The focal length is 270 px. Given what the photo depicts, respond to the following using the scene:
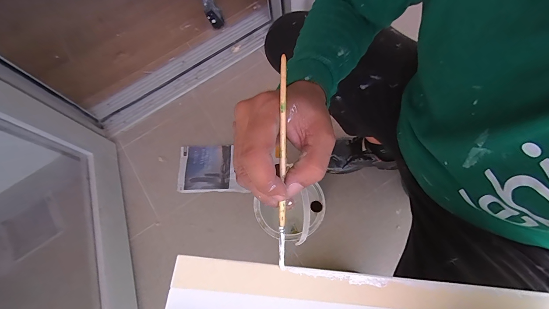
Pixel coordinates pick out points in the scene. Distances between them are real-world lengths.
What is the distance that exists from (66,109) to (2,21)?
662mm

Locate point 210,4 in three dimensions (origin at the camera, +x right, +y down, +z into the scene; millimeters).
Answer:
(-227, -530, 960)

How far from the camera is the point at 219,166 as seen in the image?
0.907 m

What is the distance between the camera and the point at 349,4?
14.41 inches

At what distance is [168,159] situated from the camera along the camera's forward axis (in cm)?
93.7

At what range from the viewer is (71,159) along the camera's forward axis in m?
0.886

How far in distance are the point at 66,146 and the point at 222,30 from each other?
645 mm

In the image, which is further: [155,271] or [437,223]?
[155,271]

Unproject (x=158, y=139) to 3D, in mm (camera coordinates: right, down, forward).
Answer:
(-412, -52, 962)

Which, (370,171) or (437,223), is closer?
(437,223)

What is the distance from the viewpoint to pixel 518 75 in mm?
216

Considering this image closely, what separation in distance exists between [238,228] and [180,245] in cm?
18.7

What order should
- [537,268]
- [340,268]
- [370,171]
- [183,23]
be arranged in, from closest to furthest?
[537,268] < [340,268] < [370,171] < [183,23]

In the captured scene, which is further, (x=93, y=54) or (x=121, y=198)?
(x=93, y=54)

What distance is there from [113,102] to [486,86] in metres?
1.089

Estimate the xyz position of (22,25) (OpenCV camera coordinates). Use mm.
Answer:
(-1030, -529, 1110)

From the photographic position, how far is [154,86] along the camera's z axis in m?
1.001

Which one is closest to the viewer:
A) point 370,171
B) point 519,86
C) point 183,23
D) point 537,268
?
point 519,86

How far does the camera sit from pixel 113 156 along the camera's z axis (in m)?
0.935

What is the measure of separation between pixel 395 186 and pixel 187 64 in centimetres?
84.0

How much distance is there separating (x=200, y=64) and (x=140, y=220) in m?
0.592

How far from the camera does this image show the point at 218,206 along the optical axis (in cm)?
86.6

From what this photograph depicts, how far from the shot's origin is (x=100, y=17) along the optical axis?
1.161 meters
